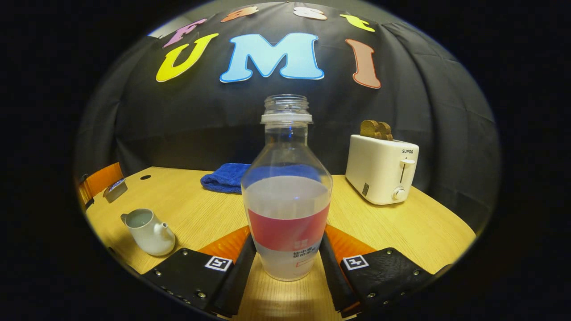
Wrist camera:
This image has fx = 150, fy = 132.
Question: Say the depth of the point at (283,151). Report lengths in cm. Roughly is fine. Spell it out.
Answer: eight centimetres

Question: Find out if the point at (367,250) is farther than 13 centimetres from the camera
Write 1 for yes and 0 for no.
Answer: 0

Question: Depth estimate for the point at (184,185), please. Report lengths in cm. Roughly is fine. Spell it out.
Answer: thirty-five centimetres

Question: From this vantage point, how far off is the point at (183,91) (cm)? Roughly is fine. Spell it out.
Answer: thirty-seven centimetres

